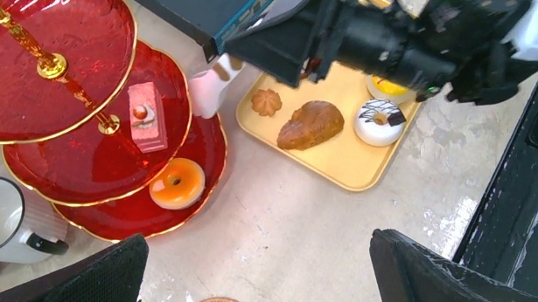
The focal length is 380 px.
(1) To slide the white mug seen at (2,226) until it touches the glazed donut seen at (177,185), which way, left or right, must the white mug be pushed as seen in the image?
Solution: right
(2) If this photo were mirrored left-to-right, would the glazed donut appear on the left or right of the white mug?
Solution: left
